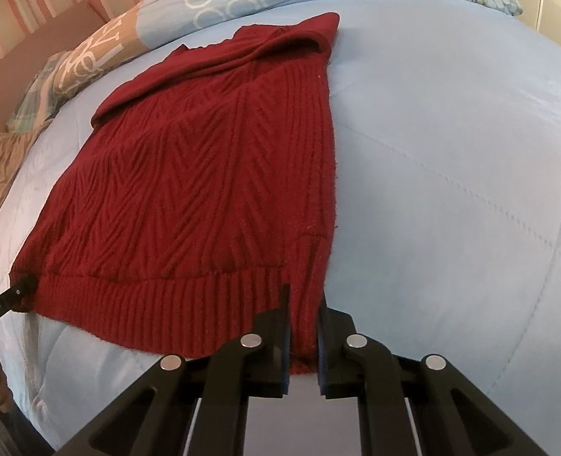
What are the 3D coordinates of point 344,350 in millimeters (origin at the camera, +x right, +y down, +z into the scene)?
(19, 37, 71)

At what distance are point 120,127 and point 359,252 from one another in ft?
1.16

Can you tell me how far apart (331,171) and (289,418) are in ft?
0.47

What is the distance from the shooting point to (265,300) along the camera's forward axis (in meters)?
0.13

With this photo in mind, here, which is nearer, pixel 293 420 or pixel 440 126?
pixel 293 420

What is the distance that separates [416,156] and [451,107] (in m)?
0.09

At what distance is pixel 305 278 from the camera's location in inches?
4.45

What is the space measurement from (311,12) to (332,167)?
50.8 cm

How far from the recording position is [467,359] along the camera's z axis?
97mm

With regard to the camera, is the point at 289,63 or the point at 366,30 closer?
the point at 289,63

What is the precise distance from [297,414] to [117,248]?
171 mm

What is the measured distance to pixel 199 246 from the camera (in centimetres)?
15.4

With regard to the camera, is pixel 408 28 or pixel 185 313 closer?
pixel 185 313

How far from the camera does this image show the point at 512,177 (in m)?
0.14

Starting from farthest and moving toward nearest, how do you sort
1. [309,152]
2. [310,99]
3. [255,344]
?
[310,99], [309,152], [255,344]

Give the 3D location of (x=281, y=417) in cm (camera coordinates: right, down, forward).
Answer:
(-0.1, 10.0, 11.0)

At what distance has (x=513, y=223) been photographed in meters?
0.12

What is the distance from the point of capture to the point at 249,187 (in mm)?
165

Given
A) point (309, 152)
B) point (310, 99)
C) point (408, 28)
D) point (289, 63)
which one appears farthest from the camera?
point (408, 28)

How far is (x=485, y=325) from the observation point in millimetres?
102

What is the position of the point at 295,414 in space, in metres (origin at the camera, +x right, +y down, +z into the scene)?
(0.006, 0.098, 0.109)

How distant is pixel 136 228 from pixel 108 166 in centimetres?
11.6

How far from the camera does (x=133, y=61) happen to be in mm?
603
